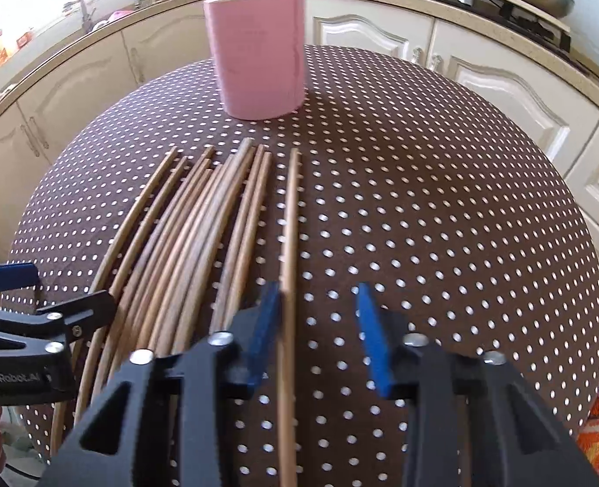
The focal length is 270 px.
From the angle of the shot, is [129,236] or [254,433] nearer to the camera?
[254,433]

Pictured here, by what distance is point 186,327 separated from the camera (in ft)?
0.398

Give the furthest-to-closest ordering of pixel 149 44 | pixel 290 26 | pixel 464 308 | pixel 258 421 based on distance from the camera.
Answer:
pixel 149 44 → pixel 290 26 → pixel 464 308 → pixel 258 421

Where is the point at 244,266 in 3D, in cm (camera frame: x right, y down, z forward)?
(-2.9, 1.2, 13.9)

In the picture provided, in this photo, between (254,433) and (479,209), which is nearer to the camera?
(254,433)

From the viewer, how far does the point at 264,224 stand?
15.8 centimetres

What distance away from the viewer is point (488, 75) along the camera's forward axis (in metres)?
0.374

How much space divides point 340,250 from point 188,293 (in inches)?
3.34

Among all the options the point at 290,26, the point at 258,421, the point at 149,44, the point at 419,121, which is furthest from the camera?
the point at 149,44

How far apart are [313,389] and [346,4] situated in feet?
2.500

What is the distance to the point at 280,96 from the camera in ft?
0.668

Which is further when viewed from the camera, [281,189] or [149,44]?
[149,44]

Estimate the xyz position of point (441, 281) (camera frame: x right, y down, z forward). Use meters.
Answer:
(0.077, 0.022, 0.133)

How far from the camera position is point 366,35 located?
51.4 cm

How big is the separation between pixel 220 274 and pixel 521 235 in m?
0.200

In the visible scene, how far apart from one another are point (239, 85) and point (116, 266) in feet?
0.544

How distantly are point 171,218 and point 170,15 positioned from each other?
97.3 cm

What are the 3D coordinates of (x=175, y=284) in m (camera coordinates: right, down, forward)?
(-0.067, 0.023, 0.134)

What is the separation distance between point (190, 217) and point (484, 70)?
0.597 m

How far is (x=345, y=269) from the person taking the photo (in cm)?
14.0

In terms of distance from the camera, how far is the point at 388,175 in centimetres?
17.5

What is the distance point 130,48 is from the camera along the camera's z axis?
23.69 inches

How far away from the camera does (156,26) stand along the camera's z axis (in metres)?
0.608
